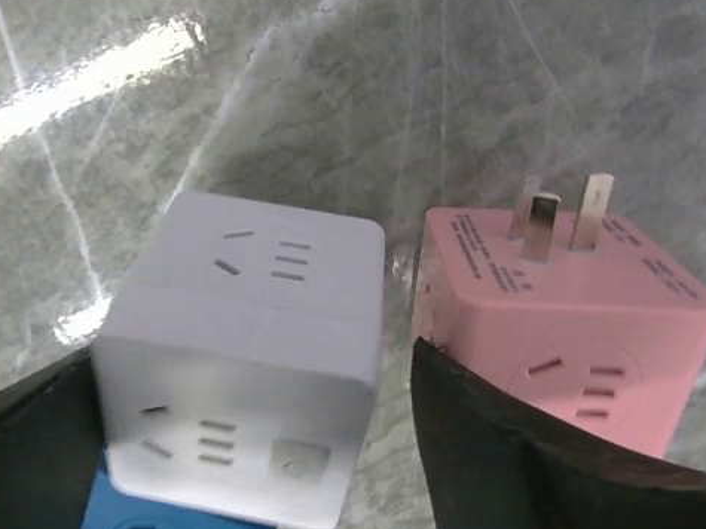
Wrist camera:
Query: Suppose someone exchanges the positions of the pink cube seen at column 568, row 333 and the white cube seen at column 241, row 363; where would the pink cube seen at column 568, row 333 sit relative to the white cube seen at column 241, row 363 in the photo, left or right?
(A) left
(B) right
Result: A
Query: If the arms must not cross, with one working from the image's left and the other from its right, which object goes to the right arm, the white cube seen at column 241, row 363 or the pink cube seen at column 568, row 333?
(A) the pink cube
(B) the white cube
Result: A
